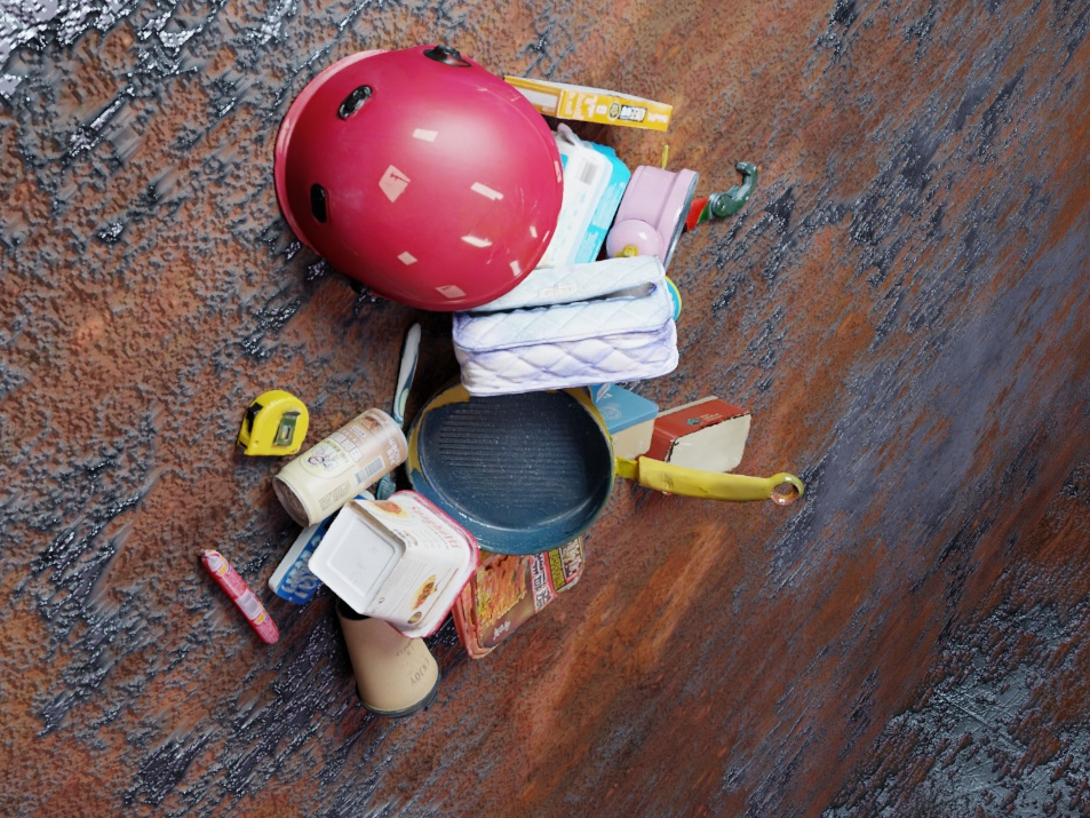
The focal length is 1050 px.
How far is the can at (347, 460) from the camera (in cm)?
93.8
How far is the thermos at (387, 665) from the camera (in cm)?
107.0
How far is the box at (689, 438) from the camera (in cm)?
131.9
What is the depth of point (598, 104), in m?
0.925
